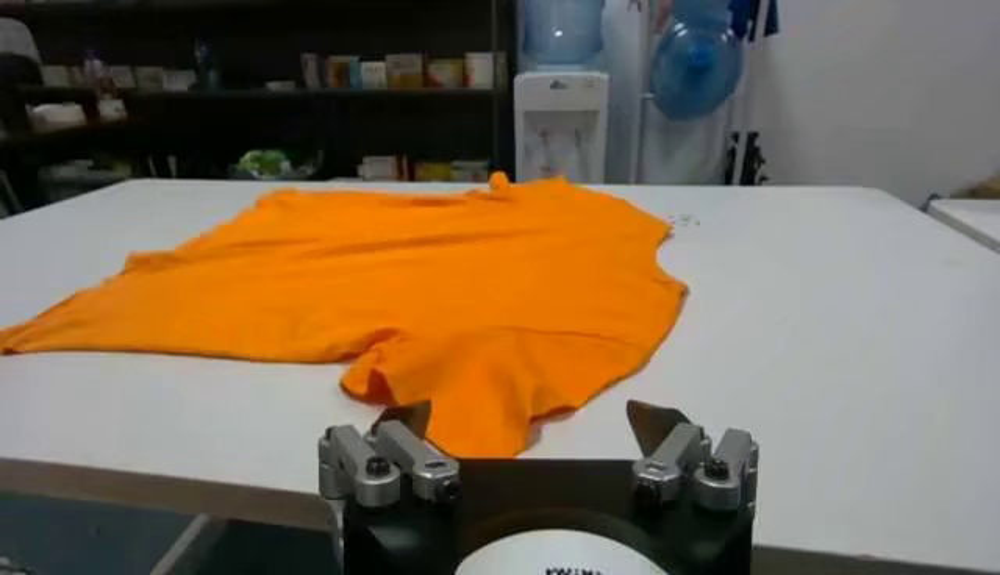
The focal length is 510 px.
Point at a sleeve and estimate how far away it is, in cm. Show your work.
Pixel: (485, 375)
Endpoints: (350, 392), (596, 392)
Size in pixels = 596 − 350 = 246 px
True size ≈ 15.8 cm
Distance = focal length × true size / size in pixels = 510 × 15.8 / 246 = 32.8 cm
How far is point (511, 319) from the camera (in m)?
0.412
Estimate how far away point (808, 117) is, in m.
1.843
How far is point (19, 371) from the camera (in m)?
0.369
